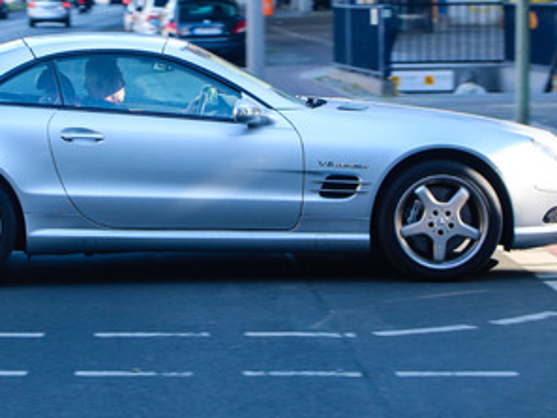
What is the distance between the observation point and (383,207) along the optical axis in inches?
340

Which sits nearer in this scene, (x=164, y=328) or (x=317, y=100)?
(x=164, y=328)

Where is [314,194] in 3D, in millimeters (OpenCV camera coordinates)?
(192, -82, 8577)

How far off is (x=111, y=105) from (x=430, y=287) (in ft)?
6.60

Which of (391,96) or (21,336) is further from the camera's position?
(391,96)

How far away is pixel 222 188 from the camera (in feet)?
28.1

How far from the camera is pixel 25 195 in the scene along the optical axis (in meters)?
8.46

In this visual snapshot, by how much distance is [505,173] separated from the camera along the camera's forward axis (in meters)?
8.76

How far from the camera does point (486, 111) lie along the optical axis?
766 inches

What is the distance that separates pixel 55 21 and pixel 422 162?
56.6 metres

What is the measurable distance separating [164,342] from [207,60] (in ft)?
7.26

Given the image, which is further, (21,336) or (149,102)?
(149,102)

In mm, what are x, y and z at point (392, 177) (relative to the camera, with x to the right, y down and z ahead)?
(624, -176, 8701)

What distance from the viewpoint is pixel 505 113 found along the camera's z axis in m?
19.2

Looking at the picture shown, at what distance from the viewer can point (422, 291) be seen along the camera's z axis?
28.2ft

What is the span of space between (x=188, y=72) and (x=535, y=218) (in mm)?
2084

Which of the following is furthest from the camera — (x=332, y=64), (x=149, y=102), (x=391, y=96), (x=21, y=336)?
(x=332, y=64)

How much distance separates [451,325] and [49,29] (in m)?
56.4

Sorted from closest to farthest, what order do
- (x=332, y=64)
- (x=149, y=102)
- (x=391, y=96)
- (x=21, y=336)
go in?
(x=21, y=336)
(x=149, y=102)
(x=391, y=96)
(x=332, y=64)

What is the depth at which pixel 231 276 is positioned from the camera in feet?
30.0

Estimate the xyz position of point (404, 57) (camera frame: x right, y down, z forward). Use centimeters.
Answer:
(180, -218, 2271)

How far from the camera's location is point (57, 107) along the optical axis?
341 inches

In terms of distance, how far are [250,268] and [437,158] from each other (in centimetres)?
140
